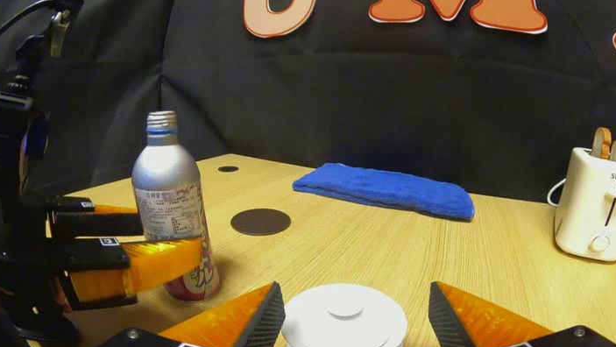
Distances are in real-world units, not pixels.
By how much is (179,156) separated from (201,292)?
0.16 m

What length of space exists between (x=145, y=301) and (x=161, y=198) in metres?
0.16

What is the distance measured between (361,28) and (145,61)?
33.09 inches

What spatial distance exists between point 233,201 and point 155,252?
0.35 m

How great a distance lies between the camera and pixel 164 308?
24.3 cm

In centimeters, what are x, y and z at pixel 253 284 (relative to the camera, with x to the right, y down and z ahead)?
(-6.8, 14.5, 30.0)

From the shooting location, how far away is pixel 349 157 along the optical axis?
67.6 cm

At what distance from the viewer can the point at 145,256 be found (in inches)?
7.00

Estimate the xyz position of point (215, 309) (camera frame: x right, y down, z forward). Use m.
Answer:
(-0.051, 0.078, 0.122)

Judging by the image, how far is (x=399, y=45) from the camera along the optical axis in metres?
0.51

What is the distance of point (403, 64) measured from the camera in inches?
20.44

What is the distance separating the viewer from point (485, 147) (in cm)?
48.3

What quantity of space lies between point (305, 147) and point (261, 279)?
0.48 metres

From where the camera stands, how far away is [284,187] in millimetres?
619

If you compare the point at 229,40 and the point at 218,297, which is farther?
the point at 229,40

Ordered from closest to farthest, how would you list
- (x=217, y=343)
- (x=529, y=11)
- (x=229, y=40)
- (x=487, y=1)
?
(x=217, y=343) → (x=529, y=11) → (x=487, y=1) → (x=229, y=40)

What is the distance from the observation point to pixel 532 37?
33.3cm

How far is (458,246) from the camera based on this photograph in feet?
1.17

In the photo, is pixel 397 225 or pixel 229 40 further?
pixel 229 40

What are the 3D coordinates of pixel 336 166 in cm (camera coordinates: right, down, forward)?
(6.6, -2.0, 66.1)

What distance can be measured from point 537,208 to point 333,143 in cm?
51.2

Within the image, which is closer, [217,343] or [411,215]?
[217,343]

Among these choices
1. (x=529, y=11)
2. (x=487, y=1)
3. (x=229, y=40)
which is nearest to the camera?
(x=529, y=11)
